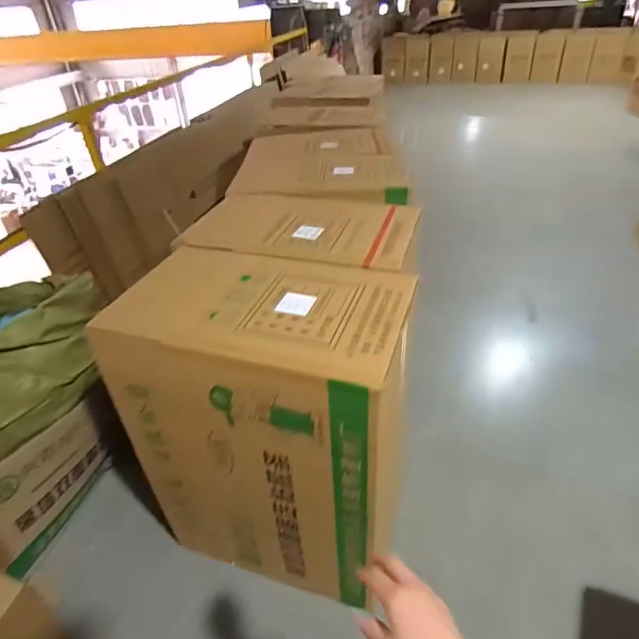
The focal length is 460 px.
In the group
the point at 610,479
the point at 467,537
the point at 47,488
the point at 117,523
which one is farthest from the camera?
the point at 467,537

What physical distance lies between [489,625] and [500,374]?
120.1 centimetres

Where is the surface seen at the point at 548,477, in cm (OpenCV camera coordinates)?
(109.6, 76.0, 220.4)

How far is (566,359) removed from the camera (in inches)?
94.99

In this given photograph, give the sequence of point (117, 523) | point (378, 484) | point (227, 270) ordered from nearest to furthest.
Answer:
point (378, 484) → point (227, 270) → point (117, 523)

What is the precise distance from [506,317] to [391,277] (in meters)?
1.759

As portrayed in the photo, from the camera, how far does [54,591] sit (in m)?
1.626

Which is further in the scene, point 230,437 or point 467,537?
point 467,537

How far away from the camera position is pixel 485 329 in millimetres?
2703

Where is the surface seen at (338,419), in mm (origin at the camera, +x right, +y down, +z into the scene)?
(40, 207, 947)

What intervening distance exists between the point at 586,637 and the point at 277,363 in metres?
1.306

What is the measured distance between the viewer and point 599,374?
7.506ft

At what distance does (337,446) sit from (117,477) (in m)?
1.277

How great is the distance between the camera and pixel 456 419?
100.64 inches

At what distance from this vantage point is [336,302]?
1097mm

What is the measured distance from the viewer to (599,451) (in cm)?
210.9

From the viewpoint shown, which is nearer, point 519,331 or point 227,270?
point 227,270

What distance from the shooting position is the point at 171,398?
1.078 meters

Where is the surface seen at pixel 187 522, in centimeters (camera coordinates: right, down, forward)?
(-42.8, 65.7, 148.7)

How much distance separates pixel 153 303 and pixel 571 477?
204.1 cm

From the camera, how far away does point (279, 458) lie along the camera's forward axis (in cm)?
111.0

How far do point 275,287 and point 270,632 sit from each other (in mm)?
1080

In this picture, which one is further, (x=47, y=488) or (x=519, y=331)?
(x=519, y=331)
